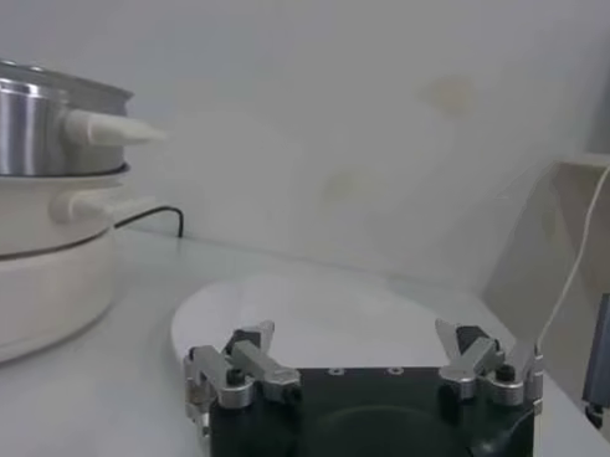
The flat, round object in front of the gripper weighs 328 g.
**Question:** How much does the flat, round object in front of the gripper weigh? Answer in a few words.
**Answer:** 328 g

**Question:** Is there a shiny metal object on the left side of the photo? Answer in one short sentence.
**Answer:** Yes, there is a shiny metal object on the left.

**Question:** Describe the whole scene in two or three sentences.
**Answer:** A black gripper with metal finger joints reaches over a white surface, with a flat, round white object just beyond it. On the left are stacked rounded vessels with pale handles, one of them shiny metal. A pale wall with a couple of faint yellowish stains fills the background.

**Question:** Need to know if the point at (123, 368) is further from the camera than the point at (509, 404). Yes or no?
**Answer:** yes

**Question:** I'm trying to figure out if the plate @ (311, 311) or the point at (587, 61) is closer to the camera. Which?
**Answer:** plate @ (311, 311)

**Question:** Quick one: depth of the point at (46, 425) in centimetres? Round it.
**Answer:** 28

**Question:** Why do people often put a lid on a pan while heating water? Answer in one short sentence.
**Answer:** A lid keeps the heat in, so the water boils sooner.

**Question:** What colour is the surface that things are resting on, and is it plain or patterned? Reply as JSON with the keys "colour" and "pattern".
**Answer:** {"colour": "white", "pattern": "plain"}

